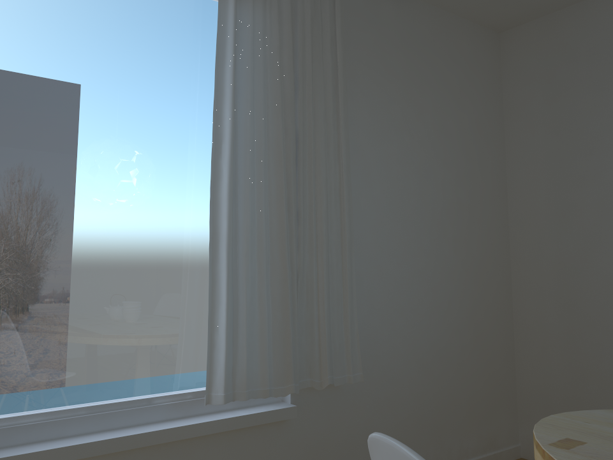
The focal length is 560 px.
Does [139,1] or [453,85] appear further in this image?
[453,85]

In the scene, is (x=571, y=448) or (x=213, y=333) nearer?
(x=571, y=448)

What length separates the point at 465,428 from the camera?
3.23 m

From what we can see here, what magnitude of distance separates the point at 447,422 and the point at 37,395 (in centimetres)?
210

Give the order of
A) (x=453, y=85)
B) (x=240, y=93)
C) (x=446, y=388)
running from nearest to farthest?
(x=240, y=93) → (x=446, y=388) → (x=453, y=85)

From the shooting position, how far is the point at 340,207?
271 cm

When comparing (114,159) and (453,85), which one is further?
(453,85)

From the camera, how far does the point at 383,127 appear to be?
9.81 ft

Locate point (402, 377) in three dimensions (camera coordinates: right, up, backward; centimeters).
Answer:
(49, -76, -296)

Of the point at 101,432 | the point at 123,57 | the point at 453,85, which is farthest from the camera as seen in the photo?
the point at 453,85

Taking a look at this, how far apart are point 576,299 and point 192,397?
2218mm

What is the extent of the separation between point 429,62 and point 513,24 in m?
0.77

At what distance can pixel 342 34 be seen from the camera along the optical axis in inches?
109

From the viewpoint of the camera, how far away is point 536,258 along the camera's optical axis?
11.3 ft

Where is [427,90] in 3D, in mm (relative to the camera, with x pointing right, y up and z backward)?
(702, 809, -3229)

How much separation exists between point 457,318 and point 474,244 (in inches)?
18.2

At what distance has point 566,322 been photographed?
10.8 feet

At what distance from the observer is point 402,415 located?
294 cm

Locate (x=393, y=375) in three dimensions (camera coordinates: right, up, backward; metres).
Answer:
(0.44, -0.74, -2.92)

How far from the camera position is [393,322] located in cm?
295

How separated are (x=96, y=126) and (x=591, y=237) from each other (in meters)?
2.66

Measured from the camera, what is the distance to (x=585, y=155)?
127 inches

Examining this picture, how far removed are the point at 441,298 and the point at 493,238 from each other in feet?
2.02
